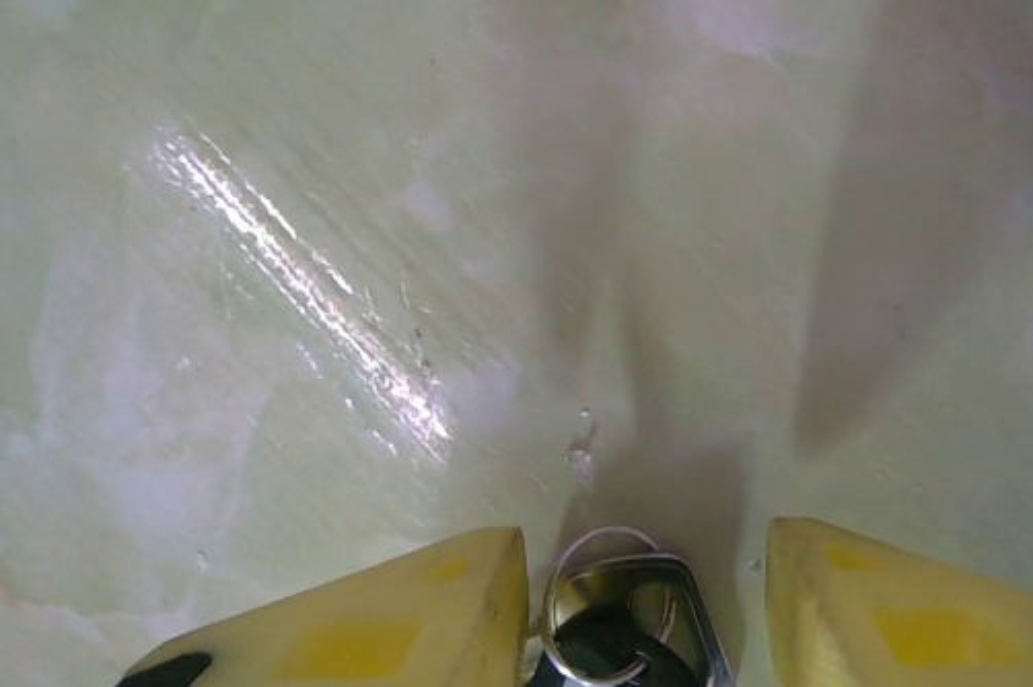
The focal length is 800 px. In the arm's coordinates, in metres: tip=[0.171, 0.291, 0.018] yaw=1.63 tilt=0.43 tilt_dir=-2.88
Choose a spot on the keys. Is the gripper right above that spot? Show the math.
Keys: at (616, 669)
Going straight down, the gripper lands at: (651, 537)
Error right in the picture ≈ -0.005 m
Error up in the picture ≈ -0.016 m
Picture right, in the arm's axes = (cos(yaw), sin(yaw)) = (cos(1.63), sin(1.63)) = (-0.059, 0.998)
Picture up, in the arm's axes = (-sin(yaw), cos(yaw)) = (-0.998, -0.059)
Move = error right × picture right + error up × picture up = -0.005 × (-0.059, 0.998) + (-0.016) × (-0.998, -0.059) = (0.016, -0.004) m
New position = tip + move = (0.171, 0.291) + (0.016, -0.004) = (0.187, 0.287) m
Length of the move = √(0.016² + (-0.004)²) = 0.016 m
Lined up (within 0.02 m)? 0.016 < 0.02, so yes
